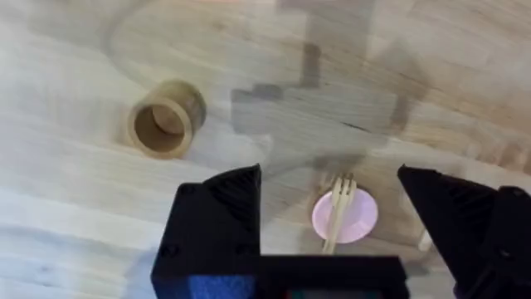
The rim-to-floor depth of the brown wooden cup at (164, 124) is 4.9 centimetres.
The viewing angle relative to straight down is 22°.
